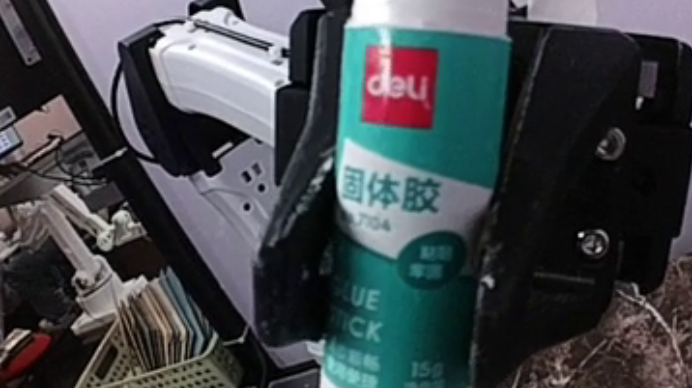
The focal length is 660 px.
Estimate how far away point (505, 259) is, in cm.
8.2
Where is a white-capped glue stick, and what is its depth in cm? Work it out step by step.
Pixel: (426, 47)
Edge pixels: (337, 190), (487, 200)
Apparent span = √((487 − 337)² + (200 − 190)²) = 150 px
Actual span ≈ 2.0 cm
Distance = focal length × actual span ÷ apparent span = 660 × 2.0 ÷ 150 = 8.8 cm
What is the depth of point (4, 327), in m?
2.95
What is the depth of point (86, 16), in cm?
69.8
